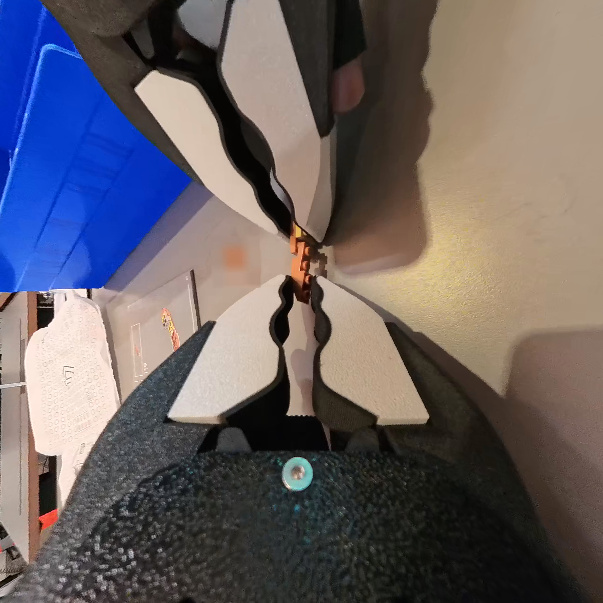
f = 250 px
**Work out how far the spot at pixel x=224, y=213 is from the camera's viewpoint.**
20.0 cm

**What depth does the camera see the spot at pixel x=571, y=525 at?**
8.7 cm

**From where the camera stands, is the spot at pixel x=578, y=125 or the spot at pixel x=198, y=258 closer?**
The spot at pixel x=578, y=125

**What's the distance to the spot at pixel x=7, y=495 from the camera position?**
133.6 cm

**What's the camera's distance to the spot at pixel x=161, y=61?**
9.3 cm

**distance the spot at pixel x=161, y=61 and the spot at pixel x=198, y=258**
14.0 cm

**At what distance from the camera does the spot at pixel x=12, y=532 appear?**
124.1 cm

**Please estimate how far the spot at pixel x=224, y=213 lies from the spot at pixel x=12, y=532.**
209.3 cm

